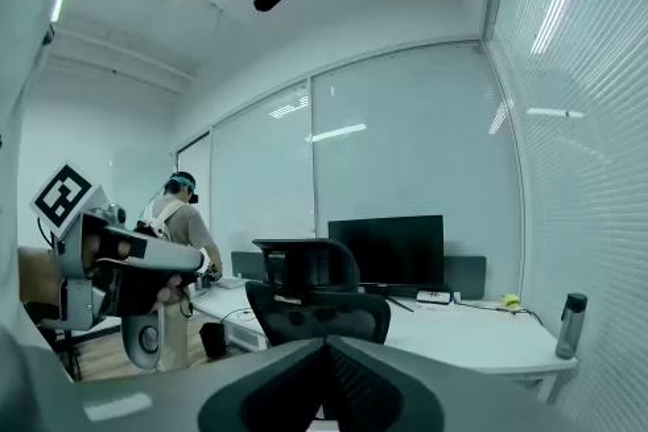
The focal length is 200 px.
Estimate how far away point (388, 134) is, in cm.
110.9
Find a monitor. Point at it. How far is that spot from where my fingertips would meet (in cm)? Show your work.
Where the fingertips would meet: pixel (311, 333), depth ≈ 10.7 cm
Monitor: pixel (387, 247), depth ≈ 101.0 cm
Forward = object depth - fingertip depth = 101.0 - 10.7 = 90.3 cm
Right of the fingertips ≈ 33.4 cm
Down from the fingertips ≈ -1.0 cm
Straight-line distance = √(forward² + right² + down²) = √(90.3² + 33.4² + (-1.0)²) = 96.3 cm
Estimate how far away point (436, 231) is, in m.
0.906
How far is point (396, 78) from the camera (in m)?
1.050
